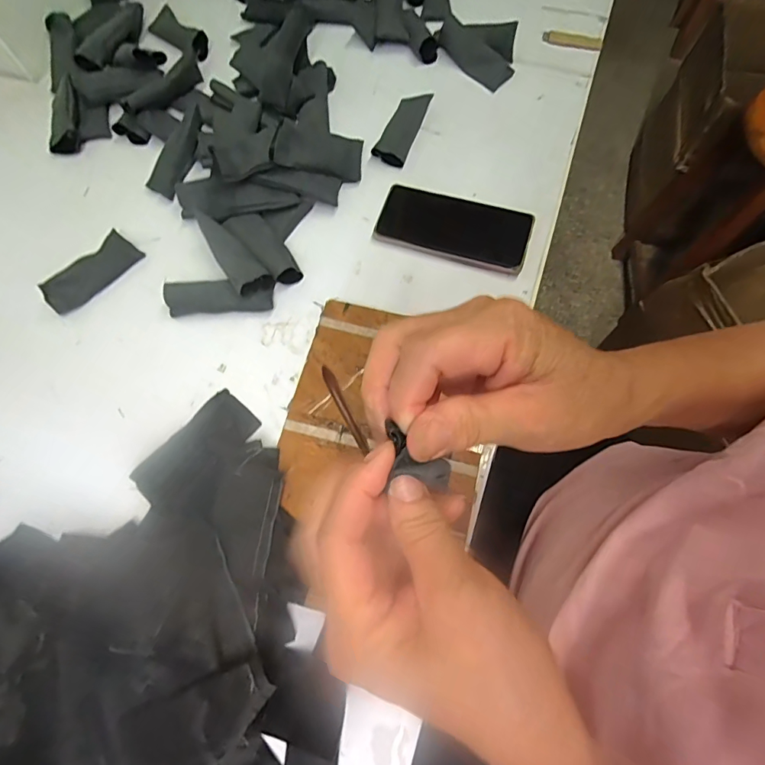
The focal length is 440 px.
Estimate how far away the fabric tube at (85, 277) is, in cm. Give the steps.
Edges: (48, 305), (131, 243)
Actual size across the view ≈ 10.9 cm
Apparent size = √((131 - 48)² + (305 - 243)²) = 104 px
Depth = focal length · actual size / apparent size = 440 · 10.9 / 104 = 46.1 cm
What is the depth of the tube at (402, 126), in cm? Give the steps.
Edges: (422, 94), (390, 166)
Actual size across the view ≈ 9.4 cm
Apparent size = √((422 - 390)² + (166 - 94)²) = 79 px
Depth = focal length · actual size / apparent size = 440 · 9.4 / 79 = 52.4 cm
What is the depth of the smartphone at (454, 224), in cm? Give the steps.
Edges: (380, 213), (527, 246)
Actual size across the view ≈ 16.3 cm
Apparent size = √((527 - 380)² + (246 - 213)²) = 151 px
Depth = focal length · actual size / apparent size = 440 · 16.3 / 151 = 47.5 cm
